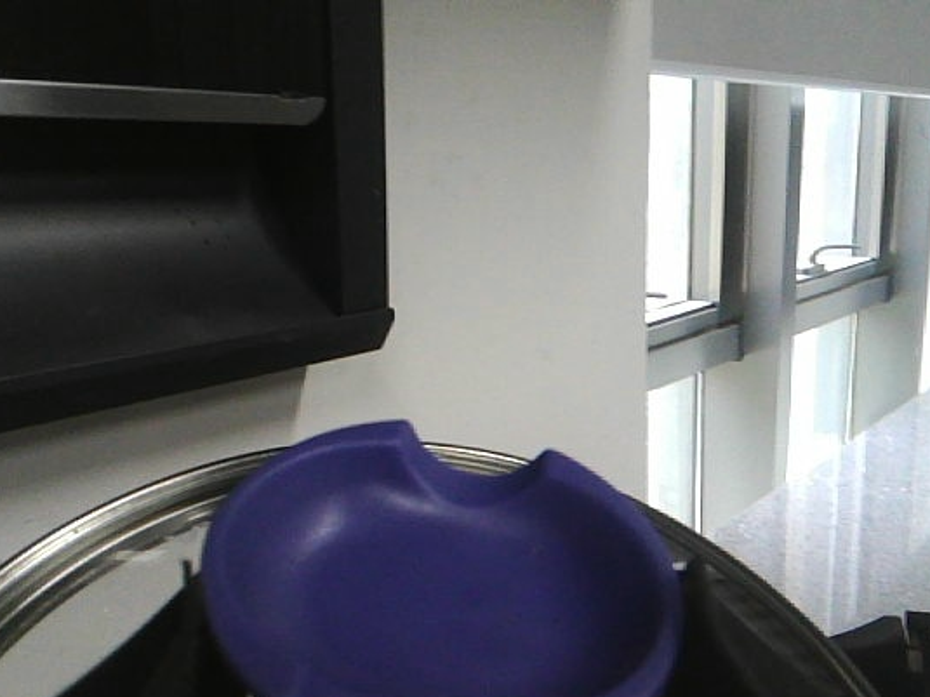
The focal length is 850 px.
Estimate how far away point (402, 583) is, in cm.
11.5
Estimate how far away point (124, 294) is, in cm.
37.6
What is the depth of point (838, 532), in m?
0.943
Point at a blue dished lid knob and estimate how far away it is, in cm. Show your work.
Position in the image: (445, 624)
Edges: (204, 561), (675, 653)
Size in the image = sqrt((675 - 204)^2 + (653 - 561)^2) = 480 px
Actual size: about 5.7 cm
Depth = focal length * actual size / size in the image = 850 * 5.7 / 480 = 10.1 cm
